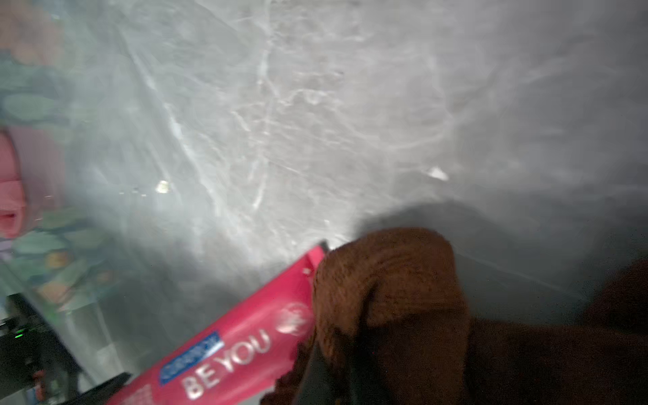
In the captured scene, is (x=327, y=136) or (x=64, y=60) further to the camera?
(x=64, y=60)

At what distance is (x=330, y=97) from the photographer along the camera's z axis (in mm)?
100

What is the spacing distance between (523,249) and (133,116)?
24.6cm

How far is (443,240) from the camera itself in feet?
0.266

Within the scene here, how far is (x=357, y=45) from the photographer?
9.3 centimetres

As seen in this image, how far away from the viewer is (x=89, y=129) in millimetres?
204

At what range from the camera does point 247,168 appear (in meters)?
0.124

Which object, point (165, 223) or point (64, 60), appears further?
point (64, 60)

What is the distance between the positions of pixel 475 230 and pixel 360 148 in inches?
2.02

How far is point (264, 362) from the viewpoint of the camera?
0.105m

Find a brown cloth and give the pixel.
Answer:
(386, 288)

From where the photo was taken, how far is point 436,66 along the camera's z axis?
0.082 m

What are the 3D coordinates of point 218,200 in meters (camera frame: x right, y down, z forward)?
(-0.068, 0.002, 0.136)

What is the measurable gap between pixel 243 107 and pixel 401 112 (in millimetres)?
83

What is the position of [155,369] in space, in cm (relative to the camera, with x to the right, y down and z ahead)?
(-10.4, 9.4, 13.4)

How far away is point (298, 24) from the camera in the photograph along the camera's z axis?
4.10 inches

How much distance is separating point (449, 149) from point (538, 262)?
44mm

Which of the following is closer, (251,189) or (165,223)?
(251,189)
